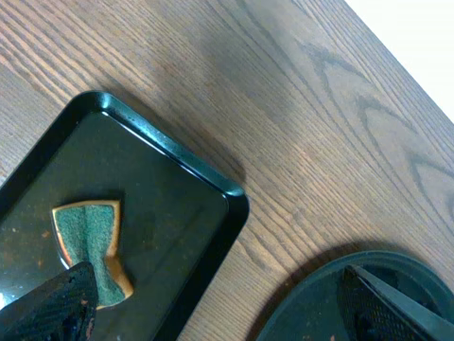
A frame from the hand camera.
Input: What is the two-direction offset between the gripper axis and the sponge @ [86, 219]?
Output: You'd move 110 millimetres left and 77 millimetres down.
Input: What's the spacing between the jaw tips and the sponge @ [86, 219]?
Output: 196 millimetres, roughly.
